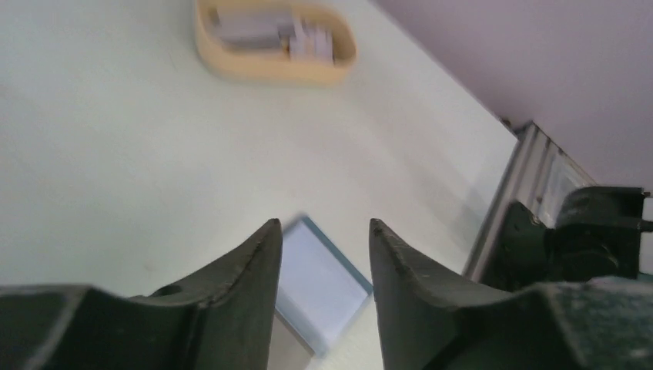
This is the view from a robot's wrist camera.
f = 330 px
Q: Is the gap between the camera and the cards at x=248, y=29 smaller than 52 centimeters? (yes/no)
A: Yes
Q: Is the gap between the camera and the point at x=426, y=66 smaller than 29 centimeters? (yes/no)
A: No
Q: Is the gap between the camera and the tray at x=254, y=68 smaller than 16 centimeters? (yes/no)
A: No
Q: Is the gap between the camera and the point at x=185, y=216 smaller than 10 centimeters? (yes/no)
A: No
Q: Is the gap between the camera and the point at x=507, y=134 smaller than 100 centimeters? (yes/no)
A: Yes
Q: Is the gap between the camera and the point at x=172, y=311 smaller than 2 centimeters? (yes/no)
A: No
